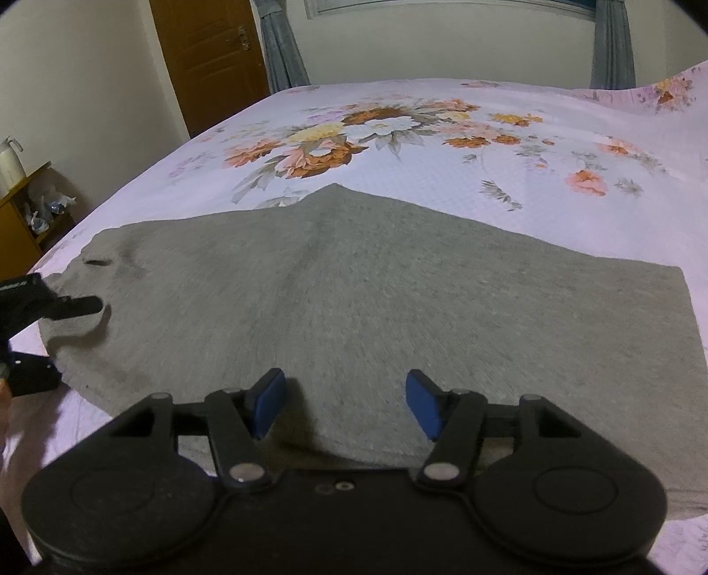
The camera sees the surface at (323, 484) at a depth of 0.055 metres.
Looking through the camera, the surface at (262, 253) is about 0.268 metres away.
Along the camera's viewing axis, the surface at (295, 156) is 0.458 metres out.
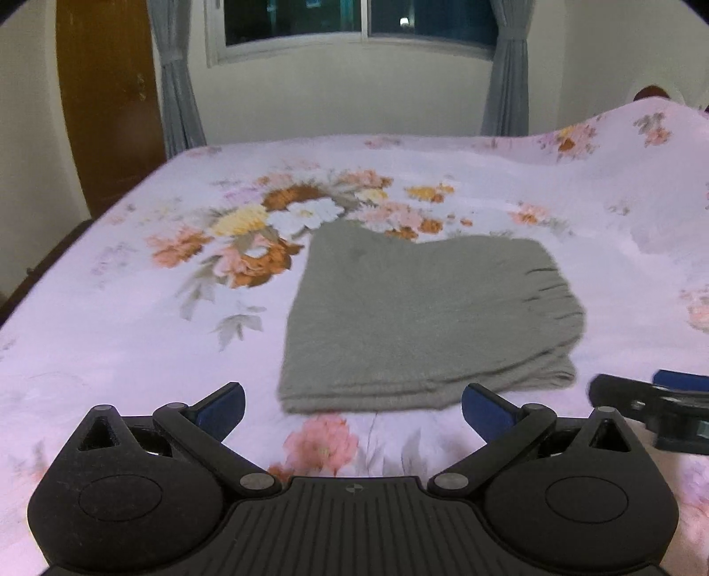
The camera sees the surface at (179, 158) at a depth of 0.981 metres.
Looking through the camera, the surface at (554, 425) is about 0.080 metres away.
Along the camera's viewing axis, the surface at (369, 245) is 0.402 metres out.
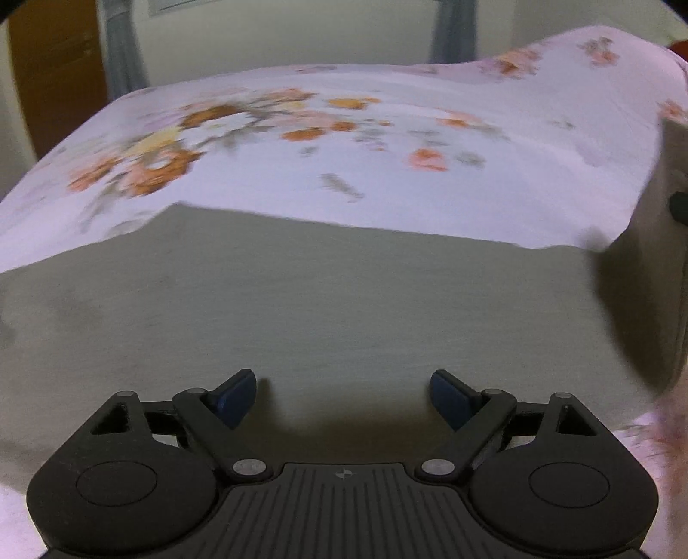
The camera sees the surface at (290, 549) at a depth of 0.040 metres.
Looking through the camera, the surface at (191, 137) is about 0.427 metres away.
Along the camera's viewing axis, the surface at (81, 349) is 0.178 metres out.
